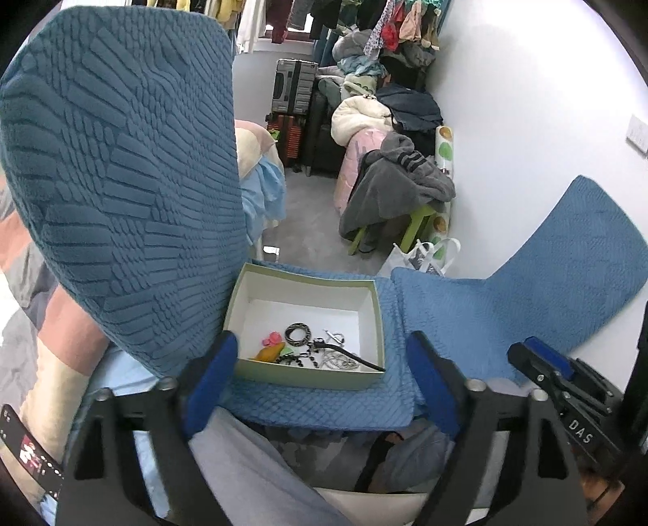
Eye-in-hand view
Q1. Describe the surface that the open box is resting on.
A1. The box rests on a blue quilted fabric surface.

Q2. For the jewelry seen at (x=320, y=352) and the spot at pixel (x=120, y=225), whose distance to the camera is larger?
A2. jewelry seen at (x=320, y=352)

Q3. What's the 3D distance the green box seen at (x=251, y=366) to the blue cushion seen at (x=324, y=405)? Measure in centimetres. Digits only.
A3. 15.2

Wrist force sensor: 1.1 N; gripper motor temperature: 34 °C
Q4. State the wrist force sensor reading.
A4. 1.1 N

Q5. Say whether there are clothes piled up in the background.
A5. Yes, there are.

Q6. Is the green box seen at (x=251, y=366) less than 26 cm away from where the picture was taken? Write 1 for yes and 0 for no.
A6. 0

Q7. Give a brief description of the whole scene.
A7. An open box holding small items such as rings and a yellow object sits on blue quilted fabric, with black and blue gripper parts in the foreground. Behind it, clothes are heaped near a suitcase on a grey floor, and more clothes hang above. A patterned bed cover is on the left and a plain white wall is on the right.

